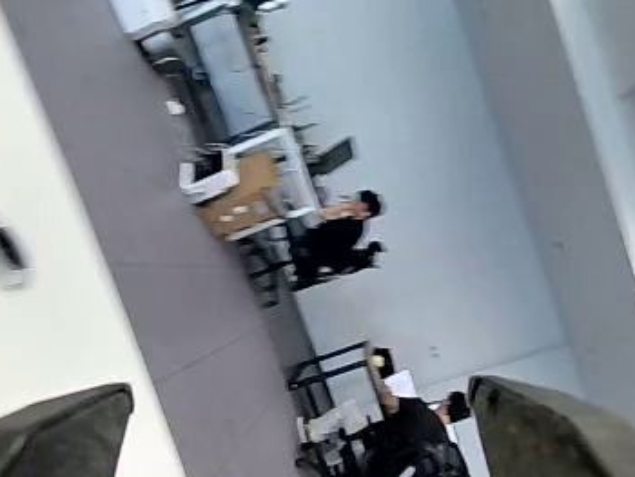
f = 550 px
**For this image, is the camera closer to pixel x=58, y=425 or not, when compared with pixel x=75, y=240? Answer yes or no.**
yes

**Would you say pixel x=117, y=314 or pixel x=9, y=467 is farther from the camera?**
pixel x=117, y=314

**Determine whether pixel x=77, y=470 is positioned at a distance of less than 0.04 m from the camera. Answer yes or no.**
no

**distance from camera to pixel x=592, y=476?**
0.060 m

